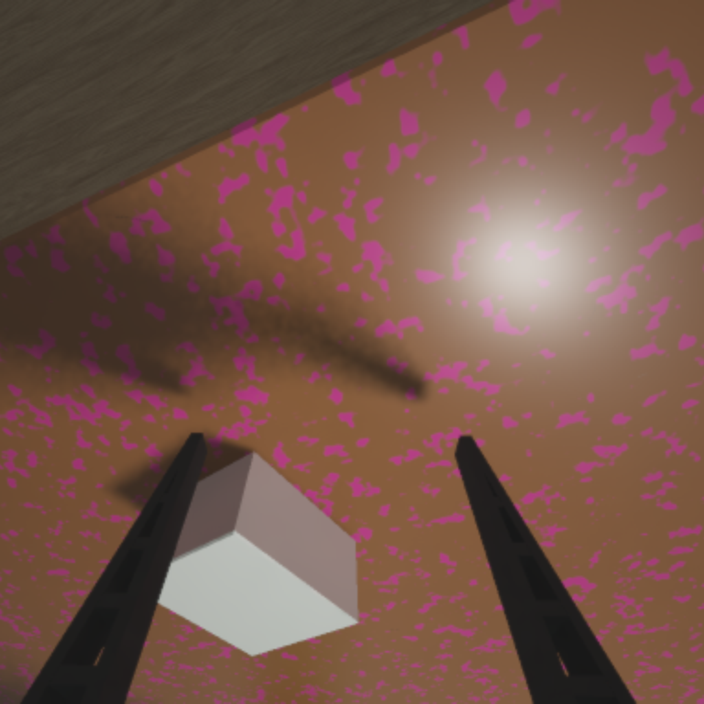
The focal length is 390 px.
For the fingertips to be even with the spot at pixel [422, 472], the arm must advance 2.1cm.
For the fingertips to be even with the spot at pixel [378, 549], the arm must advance 1.8cm.
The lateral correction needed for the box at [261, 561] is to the left.
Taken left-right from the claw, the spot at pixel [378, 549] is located 2.6cm to the right.
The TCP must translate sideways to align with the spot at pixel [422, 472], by 4.2cm to the right.
